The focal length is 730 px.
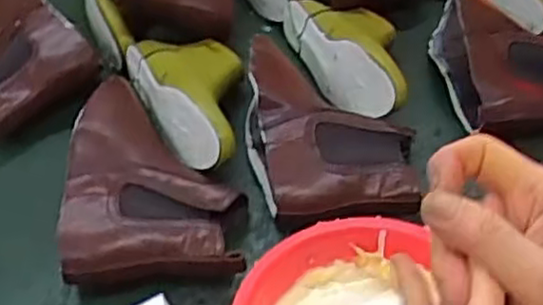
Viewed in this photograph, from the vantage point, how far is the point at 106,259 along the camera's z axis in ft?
2.12

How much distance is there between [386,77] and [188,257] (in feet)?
0.93

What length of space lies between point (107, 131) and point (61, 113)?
0.476 feet

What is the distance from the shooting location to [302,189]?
27.39 inches

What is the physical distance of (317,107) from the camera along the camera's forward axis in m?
0.75

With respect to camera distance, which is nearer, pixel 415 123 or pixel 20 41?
pixel 415 123

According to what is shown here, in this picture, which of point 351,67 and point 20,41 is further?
point 20,41

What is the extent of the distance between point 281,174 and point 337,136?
2.68 inches

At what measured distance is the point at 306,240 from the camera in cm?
55.5

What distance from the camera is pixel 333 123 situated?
2.396ft

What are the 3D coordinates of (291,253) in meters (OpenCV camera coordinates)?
(0.015, 0.076, 0.552)

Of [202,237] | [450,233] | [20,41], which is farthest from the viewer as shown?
[20,41]

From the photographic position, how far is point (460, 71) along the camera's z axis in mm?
833

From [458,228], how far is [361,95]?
1.545 feet

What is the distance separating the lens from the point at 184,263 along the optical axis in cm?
64.6

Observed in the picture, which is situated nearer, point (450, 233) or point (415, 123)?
point (450, 233)

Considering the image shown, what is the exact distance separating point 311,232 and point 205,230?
0.14 meters

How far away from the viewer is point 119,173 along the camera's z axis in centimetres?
70.9

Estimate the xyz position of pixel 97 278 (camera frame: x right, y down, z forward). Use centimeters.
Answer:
(-15.1, 11.0, 64.8)

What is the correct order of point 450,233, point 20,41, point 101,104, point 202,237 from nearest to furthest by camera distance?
point 450,233 < point 202,237 < point 101,104 < point 20,41

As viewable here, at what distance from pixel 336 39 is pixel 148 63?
215mm

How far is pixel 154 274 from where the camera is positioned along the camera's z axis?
25.56 inches

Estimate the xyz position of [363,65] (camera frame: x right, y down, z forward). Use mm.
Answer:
(99, -94, 776)
